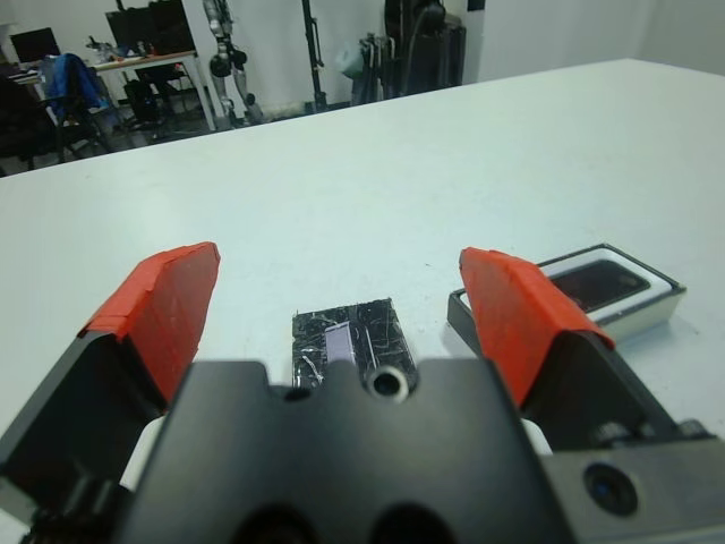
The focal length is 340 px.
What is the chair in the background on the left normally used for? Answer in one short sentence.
It is normally used for sitting on.
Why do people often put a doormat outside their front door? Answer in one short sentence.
It lets people wipe dirt and water off their shoes before going inside.
Point (x=650, y=348) or point (x=402, y=264): which one is nearer the camera?
Point (x=650, y=348).
From where this photo was taken, how far away is point (x=645, y=127)?
416 millimeters.
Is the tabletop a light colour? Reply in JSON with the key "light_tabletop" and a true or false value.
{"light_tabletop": true}
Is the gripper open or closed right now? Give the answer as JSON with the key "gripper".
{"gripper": "open"}
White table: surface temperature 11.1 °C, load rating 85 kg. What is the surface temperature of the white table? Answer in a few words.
11.1 °C
What is the direct line distance between point (x=650, y=348) and the spot at (x=346, y=341)?
152 millimeters.
